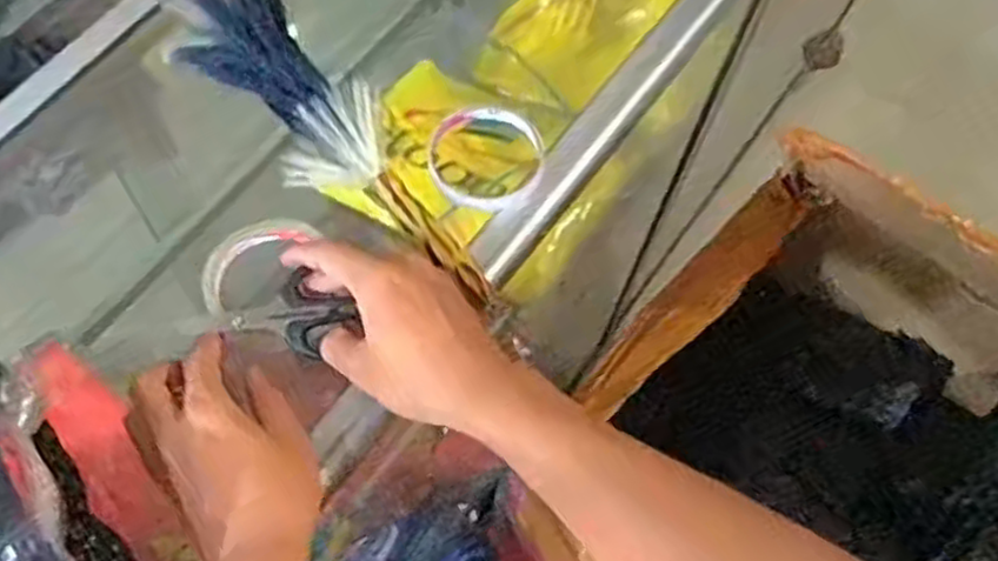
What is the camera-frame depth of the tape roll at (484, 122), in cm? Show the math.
Opposite edges: (426, 161), (545, 161)
True size across the line of sight ≈ 8.4 cm
Apparent size = 545 - 426 = 119 px
Focal length ≈ 830 px
Depth = focal length * true size / apparent size = 830 * 8.4 / 119 = 58.6 cm
